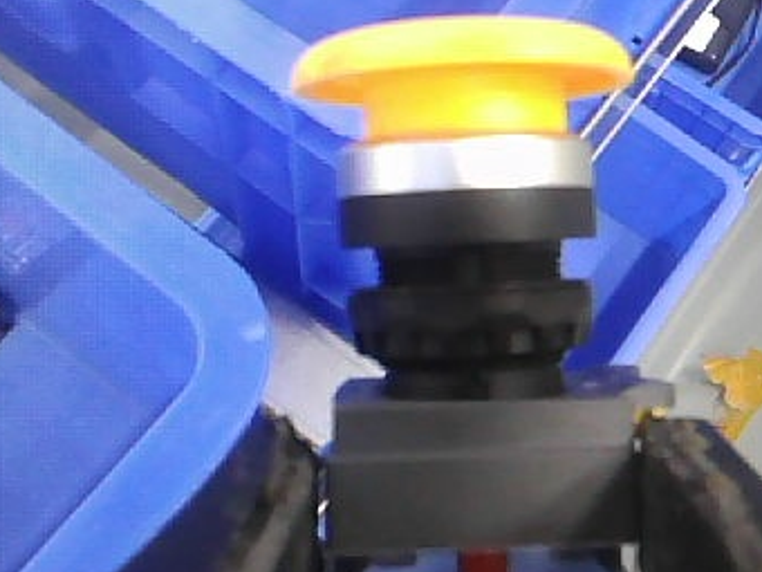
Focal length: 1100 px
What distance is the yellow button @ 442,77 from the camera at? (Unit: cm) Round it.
Roughly 11 cm.

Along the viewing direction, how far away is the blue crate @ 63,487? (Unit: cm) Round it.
Roughly 37 cm.

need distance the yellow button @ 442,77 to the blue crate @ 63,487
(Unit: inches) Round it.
Roughly 12 in.

